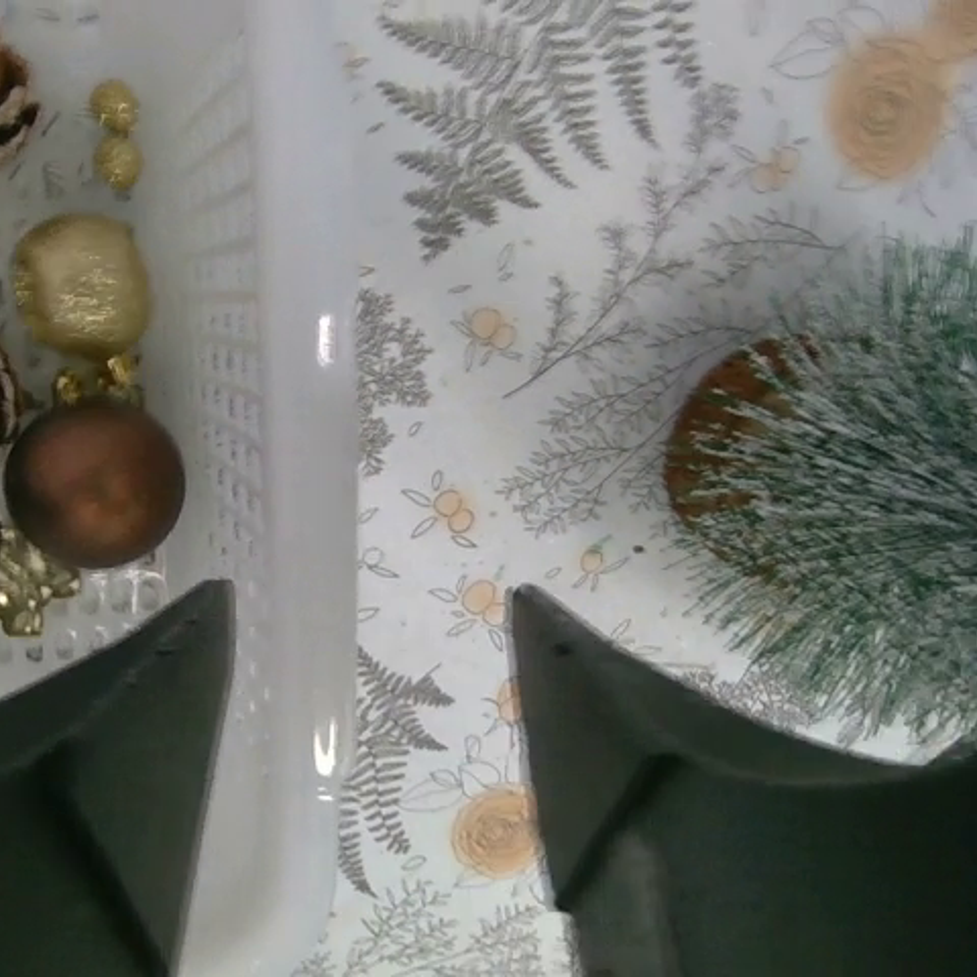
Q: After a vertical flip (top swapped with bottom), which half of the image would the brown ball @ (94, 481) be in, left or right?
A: left
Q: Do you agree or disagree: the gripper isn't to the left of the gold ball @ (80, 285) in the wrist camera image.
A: agree
